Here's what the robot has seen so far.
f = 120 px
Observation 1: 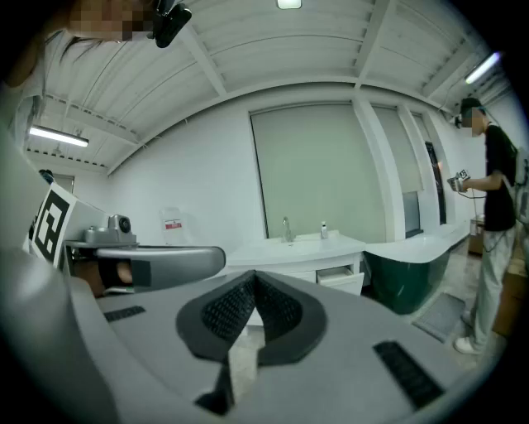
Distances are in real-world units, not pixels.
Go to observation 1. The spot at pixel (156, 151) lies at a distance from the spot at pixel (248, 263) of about 2.11 m.
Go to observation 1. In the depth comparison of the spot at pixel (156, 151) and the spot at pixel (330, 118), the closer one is the spot at pixel (330, 118).
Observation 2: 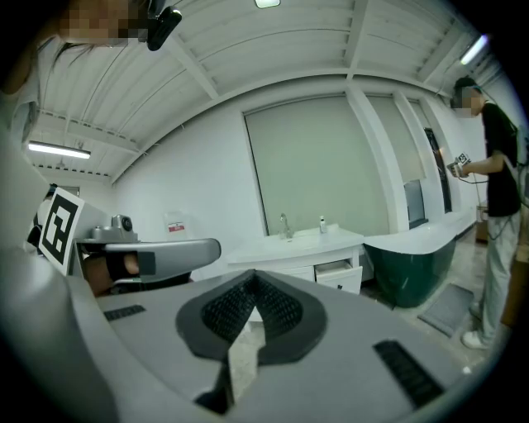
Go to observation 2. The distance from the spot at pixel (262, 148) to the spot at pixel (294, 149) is 0.37 m.
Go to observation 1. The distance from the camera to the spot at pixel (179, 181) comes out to 1.39 m.
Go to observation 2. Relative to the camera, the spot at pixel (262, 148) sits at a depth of 1.37 m.
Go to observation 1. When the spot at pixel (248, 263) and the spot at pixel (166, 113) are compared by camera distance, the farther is the spot at pixel (166, 113).
